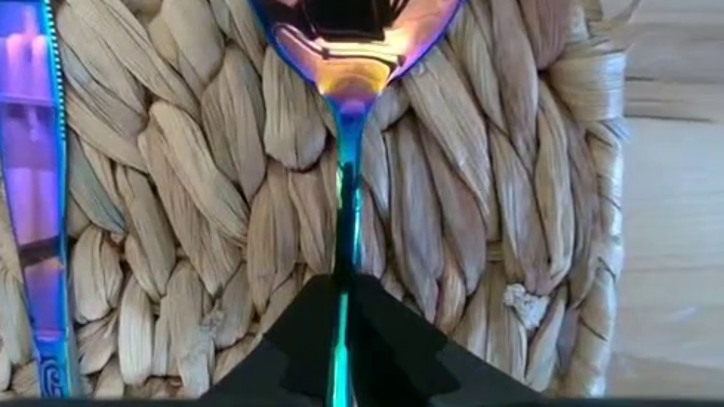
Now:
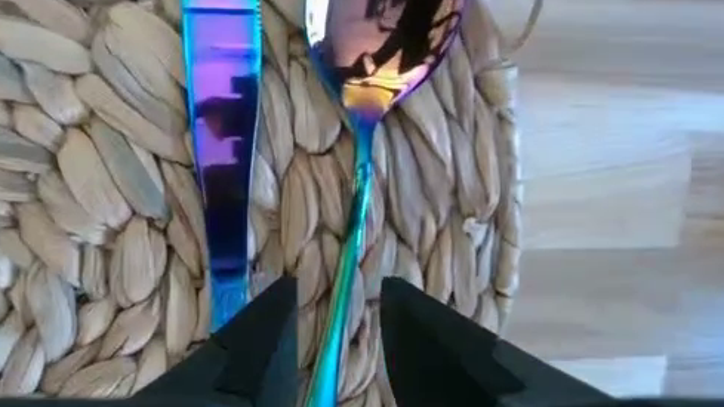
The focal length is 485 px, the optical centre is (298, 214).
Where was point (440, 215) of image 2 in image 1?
[467, 271]
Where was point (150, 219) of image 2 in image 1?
[105, 231]
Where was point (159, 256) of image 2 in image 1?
[110, 274]
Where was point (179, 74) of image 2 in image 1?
[130, 63]
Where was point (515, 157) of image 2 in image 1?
[612, 201]
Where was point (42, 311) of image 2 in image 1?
[2, 313]
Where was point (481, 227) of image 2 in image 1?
[538, 301]
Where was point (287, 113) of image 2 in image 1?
[256, 116]
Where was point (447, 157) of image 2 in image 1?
[483, 188]
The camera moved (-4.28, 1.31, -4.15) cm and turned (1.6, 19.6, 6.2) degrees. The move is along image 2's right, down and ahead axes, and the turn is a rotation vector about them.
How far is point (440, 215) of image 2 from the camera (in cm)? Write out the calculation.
Same point in image 1: (467, 271)
Lens distortion: small
With the camera's turn undone = (467, 271) rotated by (-1.6, -19.6, -6.2) degrees = (301, 272)
Parallax in x = 301 - 440 = -139 px
Pixels from centre = 301 - 298 = 3 px
Depth = (focal length * move right - pixels from centre * move ahead) / parallax = (485 * (-4.28) - 3 * (-4.15)) / (-139) = (-2075.8 - (-12.45)) / (-139) = -2063.35 / (-139) = 14.8 cm
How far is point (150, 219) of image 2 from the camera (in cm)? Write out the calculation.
Same point in image 1: (105, 231)
Lens distortion: small
With the camera's turn undone = (105, 231) rotated by (-1.6, -19.6, -6.2) degrees = (-124, 287)
Parallax in x = -124 - 150 = -274 px
Pixels from centre = -124 - 298 = -422 px
Depth = (focal length * move right - pixels from centre * move ahead) / parallax = (485 * (-4.28) - (-422) * (-4.15)) / (-274) = (-2075.8 - 1751.3) / (-274) = -3827.1 / (-274) = 14.0 cm
